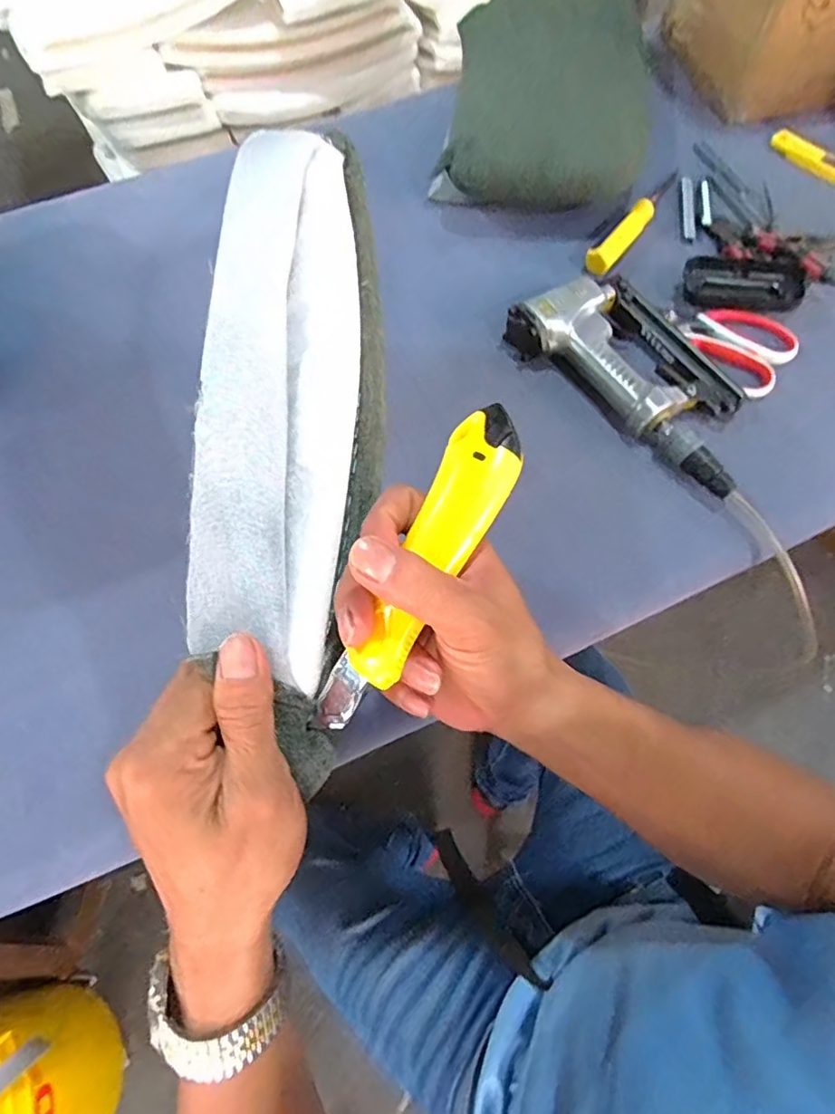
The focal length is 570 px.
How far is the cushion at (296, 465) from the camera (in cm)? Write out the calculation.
Endpoints: (347, 138), (305, 799)
Real size ≈ 35.0 cm
Apparent size = √((347 - 305)² + (799 - 138)²) = 662 px
Distance = focal length · real size / apparent size = 570 · 35.0 / 662 = 30.1 cm
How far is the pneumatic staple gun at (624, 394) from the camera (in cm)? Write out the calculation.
Endpoints: (507, 316), (736, 485)
Real size ≈ 26.3 cm
Apparent size = √((736 - 507)² + (485 - 316)²) = 285 px
Distance = focal length · real size / apparent size = 570 · 26.3 / 285 = 52.6 cm
